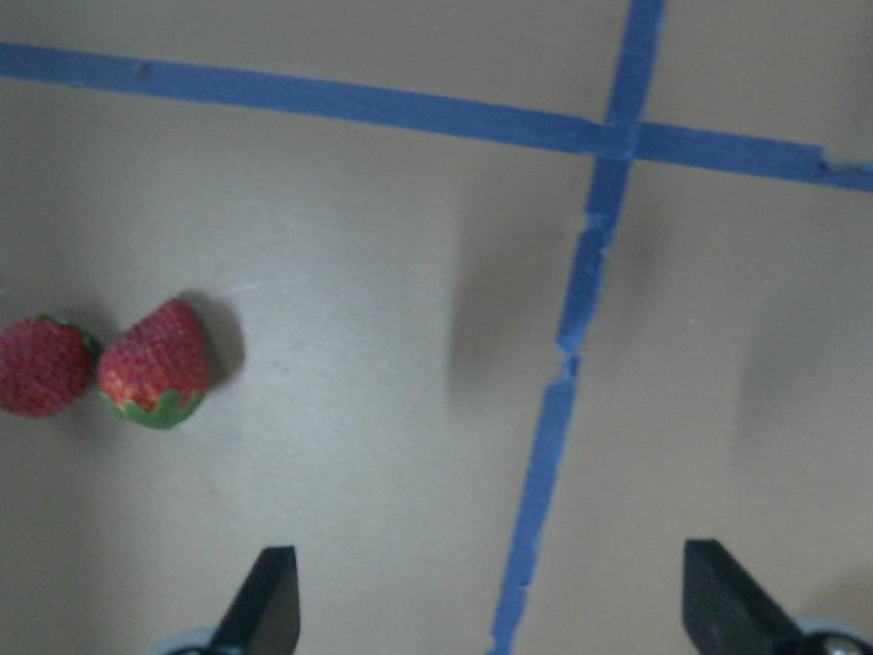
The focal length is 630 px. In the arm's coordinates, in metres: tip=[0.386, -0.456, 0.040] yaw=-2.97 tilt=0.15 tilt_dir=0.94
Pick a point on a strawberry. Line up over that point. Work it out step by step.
Strawberry: pixel (153, 375)
Where the gripper would land: (493, 477)
Offset right in the image ≈ -0.097 m
Offset up in the image ≈ 0.040 m
Image right, in the arm's axes = (cos(yaw), sin(yaw)) = (cos(-2.97), sin(-2.97)) = (-0.985, -0.171)
Image up, in the arm's axes = (-sin(yaw), cos(yaw)) = (0.171, -0.985)
Move = offset right × image right + offset up × image up = -0.097 × (-0.985, -0.171) + 0.040 × (0.171, -0.985) = (0.102, -0.023) m
New position = tip + move = (0.386, -0.456) + (0.102, -0.023) = (0.488, -0.479) m
Distance to move = √(0.102² + (-0.023)²) = 0.105 m
Lined up before moving (within 0.02 m)? 0.105 ≥ 0.02, so no
